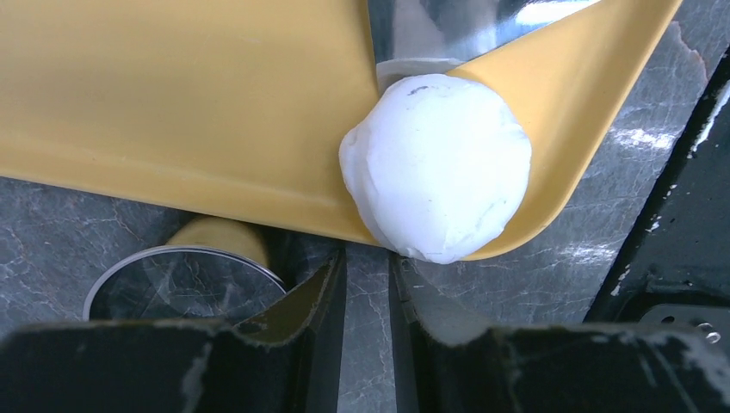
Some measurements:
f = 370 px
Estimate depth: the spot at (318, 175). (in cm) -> I'd estimate 13.2 centimeters.
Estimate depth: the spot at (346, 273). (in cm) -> I'd estimate 14.3 centimeters.
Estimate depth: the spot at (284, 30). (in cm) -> I'd estimate 10.9 centimeters.
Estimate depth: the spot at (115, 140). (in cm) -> I'd estimate 12.0 centimeters.
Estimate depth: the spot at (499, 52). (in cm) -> I'd estimate 11.6 centimeters.
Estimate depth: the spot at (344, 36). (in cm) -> I'd estimate 11.1 centimeters.
